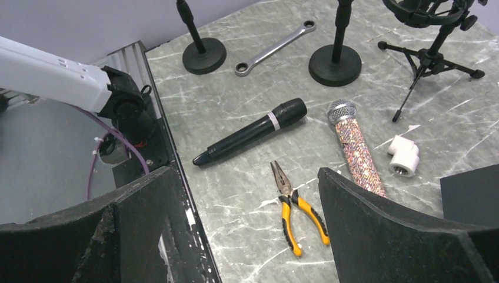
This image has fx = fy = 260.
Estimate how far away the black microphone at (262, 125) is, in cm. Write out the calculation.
Actual size ~ 23.5 cm
Endpoints: (192, 161), (304, 105)
Apparent size = sqrt((304 - 192)**2 + (161 - 105)**2) = 125 px
Distance = focal length * actual size / apparent size = 260 * 23.5 / 125 = 48.9 cm
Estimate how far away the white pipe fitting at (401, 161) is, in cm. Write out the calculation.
Actual size ~ 5.9 cm
Endpoints: (397, 174), (409, 140)
Apparent size = sqrt((409 - 397)**2 + (174 - 140)**2) = 36 px
Distance = focal length * actual size / apparent size = 260 * 5.9 / 36 = 42.6 cm
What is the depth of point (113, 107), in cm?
43.1
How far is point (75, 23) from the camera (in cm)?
59.8
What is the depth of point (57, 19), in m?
0.575
